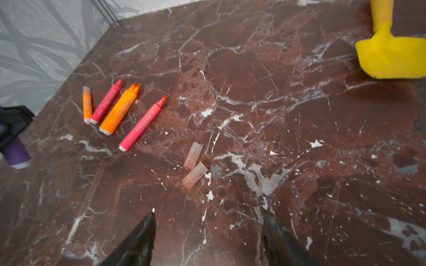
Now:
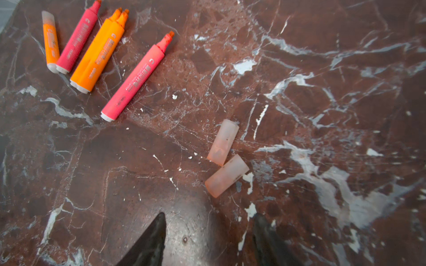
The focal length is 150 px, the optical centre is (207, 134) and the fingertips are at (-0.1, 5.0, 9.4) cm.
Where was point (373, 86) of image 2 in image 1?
[271, 118]
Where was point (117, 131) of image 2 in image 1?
[128, 157]
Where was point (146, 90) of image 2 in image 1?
[149, 130]
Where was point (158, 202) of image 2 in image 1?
[153, 200]
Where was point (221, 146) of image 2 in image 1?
[191, 157]
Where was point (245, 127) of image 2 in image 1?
[206, 146]
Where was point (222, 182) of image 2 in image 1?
[192, 179]
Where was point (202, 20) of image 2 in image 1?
[184, 88]
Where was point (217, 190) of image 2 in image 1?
[189, 185]
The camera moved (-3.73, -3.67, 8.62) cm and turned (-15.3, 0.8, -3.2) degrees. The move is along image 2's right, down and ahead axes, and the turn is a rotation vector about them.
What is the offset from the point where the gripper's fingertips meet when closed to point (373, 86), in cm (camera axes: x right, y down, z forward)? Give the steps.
Same point in image 1: (271, 118)
Lens distortion: small
Corrected for the turn = (271, 118) rotated by (15.3, -0.8, 3.2) degrees = (275, 79)
Disparity in x = 275 - 373 = -98 px
Pixels from centre = 275 - 207 = 68 px
Depth = (focal length · move right - pixels from centre · move ahead) / disparity = (150 · (-3.73) - 68 · 8.62) / (-98) = (-559.5 - 586.16) / (-98) = -1145.66 / (-98) = 11.7 cm
Right of the camera ≈ 13.0 cm
Down from the camera ≈ -3.5 cm
Offset = (right, down, depth) - fingertips = (13.0, -3.5, 11.7) - (-0.1, 5.0, 9.4) = (13.1, -8.5, 2.3) cm
Would the fingertips close on that exact spot? no
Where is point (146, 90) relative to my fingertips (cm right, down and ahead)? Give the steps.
Same point in image 1: (149, 130)
Lens distortion: small
Corrected for the turn = (149, 130) rotated by (15.3, -0.8, 3.2) degrees = (145, 85)
Disparity in y = 85 - 90 = -5 px, too small to triangulate
Depth by eye ≈ 17.7 cm
Right of the camera ≈ -7.2 cm
Down from the camera ≈ -4.9 cm
Offset = (right, down, depth) - fingertips = (-7.2, -4.9, 17.7) - (-0.1, 5.0, 9.4) = (-7.1, -9.9, 8.3) cm
Would the fingertips close on that exact spot? no
